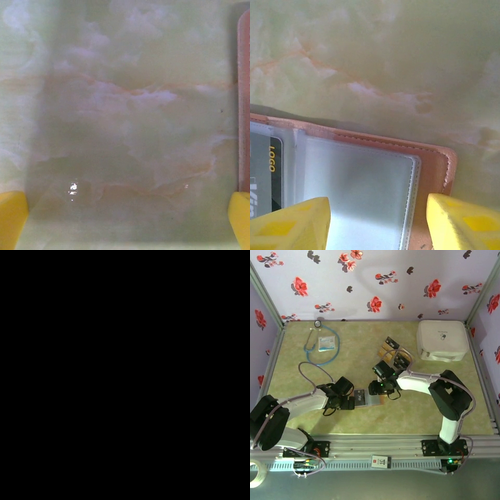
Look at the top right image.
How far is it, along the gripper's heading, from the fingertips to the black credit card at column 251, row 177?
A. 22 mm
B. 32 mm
B
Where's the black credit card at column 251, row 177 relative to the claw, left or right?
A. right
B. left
B
